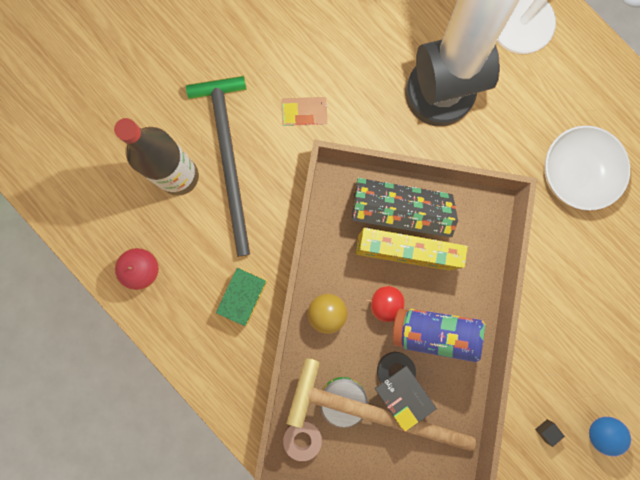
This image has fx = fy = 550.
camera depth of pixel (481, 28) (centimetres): 74.9
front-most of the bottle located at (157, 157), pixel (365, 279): bottle located at (157, 157)
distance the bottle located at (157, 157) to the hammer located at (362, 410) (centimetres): 52.9
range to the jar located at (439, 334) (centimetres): 88.1
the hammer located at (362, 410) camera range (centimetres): 92.6
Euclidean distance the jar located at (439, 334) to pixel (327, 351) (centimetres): 22.0
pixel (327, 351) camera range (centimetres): 99.9
